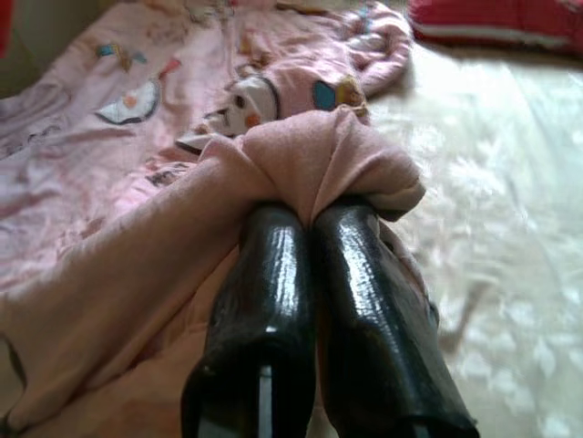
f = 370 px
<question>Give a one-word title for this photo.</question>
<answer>Blanket</answer>
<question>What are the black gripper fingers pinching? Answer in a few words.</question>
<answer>a fold of pink fabric</answer>
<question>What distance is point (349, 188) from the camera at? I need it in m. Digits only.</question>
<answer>0.087</answer>
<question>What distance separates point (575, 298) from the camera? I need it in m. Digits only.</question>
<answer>0.407</answer>
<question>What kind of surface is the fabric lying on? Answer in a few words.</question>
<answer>a pale, floral-patterned surface</answer>
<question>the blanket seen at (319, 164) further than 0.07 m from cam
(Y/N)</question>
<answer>Y</answer>
